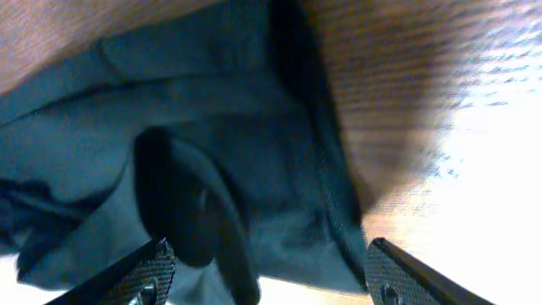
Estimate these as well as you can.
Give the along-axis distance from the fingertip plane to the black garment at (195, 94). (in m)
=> 0.034 m.
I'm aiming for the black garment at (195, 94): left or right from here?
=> Left.
